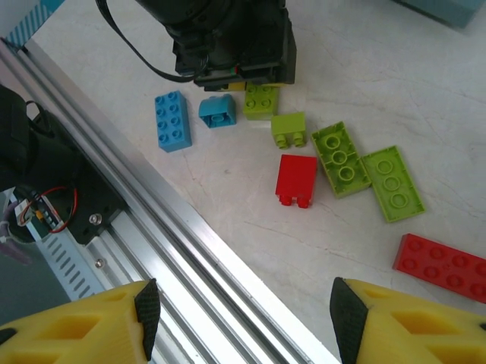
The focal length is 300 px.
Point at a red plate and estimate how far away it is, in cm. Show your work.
Pixel: (440, 262)
Edges: (438, 286), (451, 247)
Apparent span = √((451 − 438)² + (286 − 247)²) = 41 px
True span ≈ 3.2 cm
Depth = focal length × true span / apparent span = 300 × 3.2 / 41 = 23.4 cm
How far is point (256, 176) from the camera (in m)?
0.307
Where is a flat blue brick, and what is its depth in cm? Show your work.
Pixel: (172, 120)
Edges: (168, 93), (176, 150)
Apparent span = √((176 − 168)² + (150 − 93)²) = 58 px
True span ≈ 6.5 cm
Depth = focal length × true span / apparent span = 300 × 6.5 / 58 = 33.6 cm
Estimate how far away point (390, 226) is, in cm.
26.2
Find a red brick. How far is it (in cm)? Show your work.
Pixel: (296, 179)
Edges: (277, 177), (314, 183)
Apparent span = √((314 − 277)² + (183 − 177)²) = 37 px
True span ≈ 3.3 cm
Depth = focal length × true span / apparent span = 300 × 3.3 / 37 = 26.8 cm
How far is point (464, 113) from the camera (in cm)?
26.8
